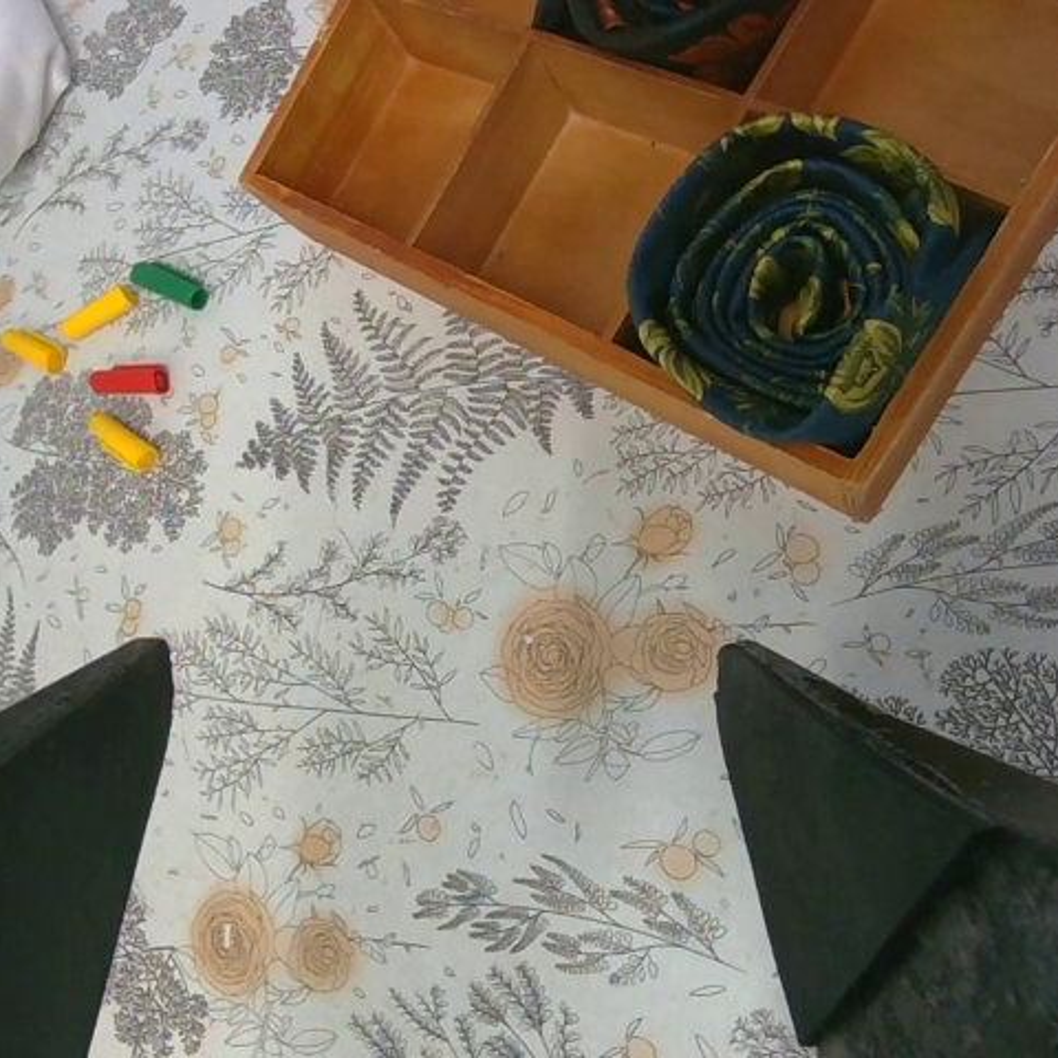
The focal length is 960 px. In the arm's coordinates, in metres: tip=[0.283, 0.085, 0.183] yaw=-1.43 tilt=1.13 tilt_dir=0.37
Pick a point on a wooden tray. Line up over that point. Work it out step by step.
Wooden tray: at (474, 153)
Where the gripper would land: (695, 690)
Gap right in the image ≈ -0.059 m
Gap up in the image ≈ 0.185 m
Image right, in the arm's axes = (cos(yaw), sin(yaw)) = (cos(-1.43), sin(-1.43)) = (0.140, -0.990)
Image up, in the arm's axes = (-sin(yaw), cos(yaw)) = (0.990, 0.140)
Move = gap right * image right + gap up * image up = -0.059 * (0.140, -0.990) + 0.185 * (0.990, 0.140) = (0.175, 0.084) m
New position = tip + move = (0.283, 0.085) + (0.175, 0.084) = (0.458, 0.169) m
Length of the move = sqrt(0.175^2 + 0.084^2) = 0.194 m
Lined up to begin with (within 0.02 m)? 0.194 >= 0.02, so no
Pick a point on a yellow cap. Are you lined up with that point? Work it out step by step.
Yellow cap: at (124, 441)
Where the gripper would land: (695, 690)
Gap right in the image ≈ -0.245 m
Gap up in the image ≈ 0.112 m
Image right, in the arm's axes = (cos(yaw), sin(yaw)) = (cos(-1.43), sin(-1.43)) = (0.140, -0.990)
Image up, in the arm's axes = (-sin(yaw), cos(yaw)) = (0.990, 0.140)
Move = gap right * image right + gap up * image up = -0.245 * (0.140, -0.990) + 0.112 * (0.990, 0.140) = (0.077, 0.258) m
New position = tip + move = (0.283, 0.085) + (0.077, 0.258) = (0.360, 0.343) m
Length of the move = sqrt(0.077^2 + 0.258^2) = 0.269 m
Lined up (within 0.02 m)? 0.269 >= 0.02, so no
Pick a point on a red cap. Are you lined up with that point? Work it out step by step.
Red cap: at (137, 375)
Where the gripper would land: (695, 690)
Gap right in the image ≈ -0.240 m
Gap up in the image ≈ 0.143 m
Image right, in the arm's axes = (cos(yaw), sin(yaw)) = (cos(-1.43), sin(-1.43)) = (0.140, -0.990)
Image up, in the arm's axes = (-sin(yaw), cos(yaw)) = (0.990, 0.140)
Move = gap right * image right + gap up * image up = -0.240 * (0.140, -0.990) + 0.143 * (0.990, 0.140) = (0.108, 0.258) m
New position = tip + move = (0.283, 0.085) + (0.108, 0.258) = (0.391, 0.343) m
Length of the move = sqrt(0.108^2 + 0.258^2) = 0.280 m
Lined up (within 0.02 m)? 0.280 >= 0.02, so no
